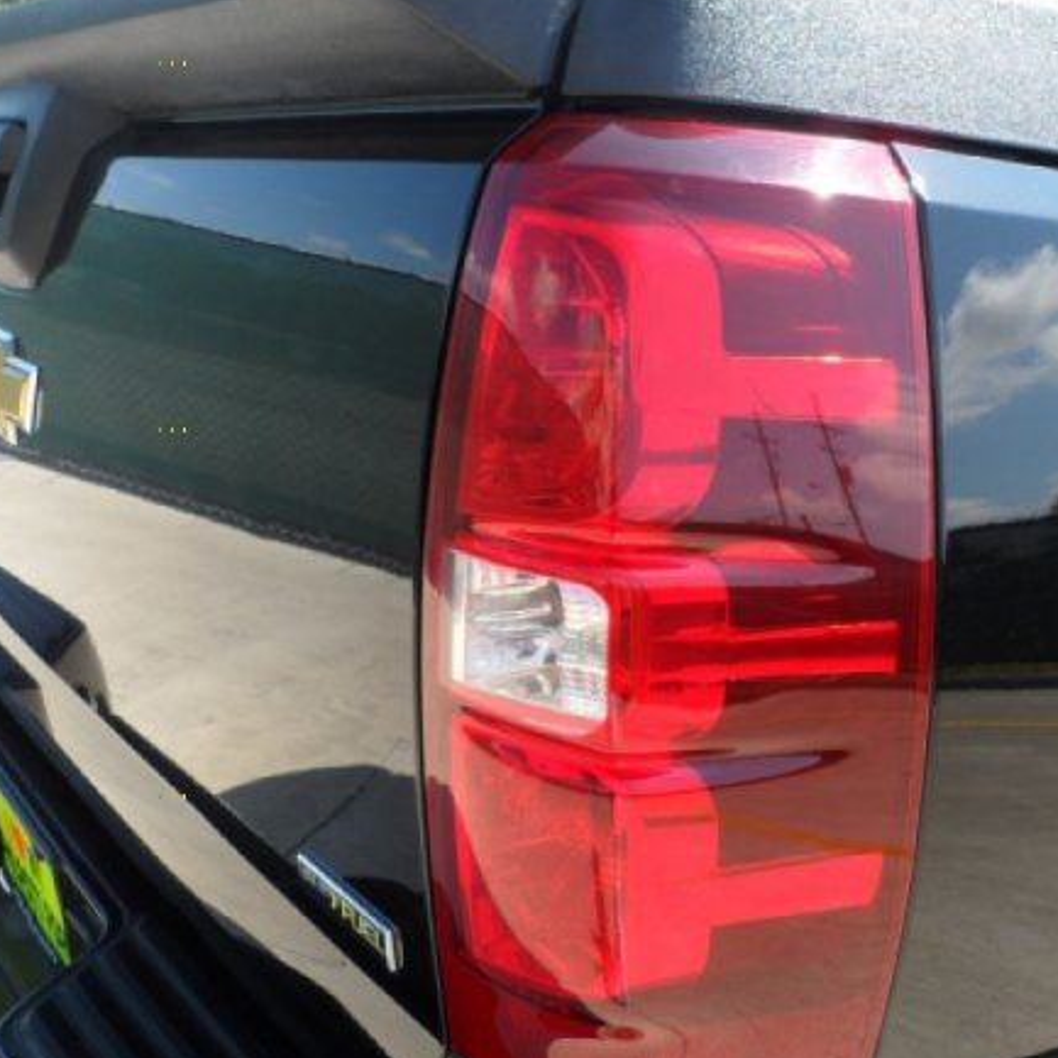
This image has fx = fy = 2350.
Camera distance of pixel x=433, y=533?
A: 228 cm B: 123 cm C: 66 cm
-> B
Depth to the tailgate handle at x=28, y=177, please.
A: 101 cm B: 154 cm
-> B
Figure out whether the tail light lens at x=680, y=616 or the gold chevrolet bowtie emblem at x=1, y=384 is nearer the camera.
A: the gold chevrolet bowtie emblem B: the tail light lens
-> B
Along the viewing direction, how far away is the clear reverse light lens at x=529, y=636?
A: 120 cm B: 182 cm
-> A
Give me the depth of pixel x=836, y=951.
A: 68 cm B: 123 cm
-> B
Can you tell how far pixel x=140, y=340 is from the camera?
A: 235 cm B: 148 cm
-> B
For this image, determine the depth of pixel x=194, y=445.
A: 297 cm B: 144 cm
-> B
